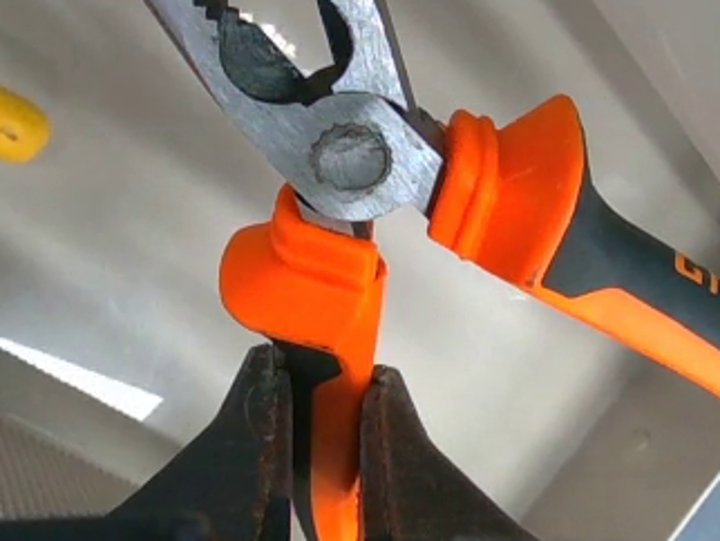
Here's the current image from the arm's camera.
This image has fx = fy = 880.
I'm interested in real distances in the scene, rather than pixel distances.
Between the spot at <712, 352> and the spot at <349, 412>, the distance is 2 in.
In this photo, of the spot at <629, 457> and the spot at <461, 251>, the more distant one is the spot at <629, 457>.
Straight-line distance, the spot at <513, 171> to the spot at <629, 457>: 6 in.
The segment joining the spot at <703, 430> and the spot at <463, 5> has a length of 5 in.
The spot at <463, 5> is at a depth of 7 in.
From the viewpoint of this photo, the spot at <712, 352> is 5 in away.
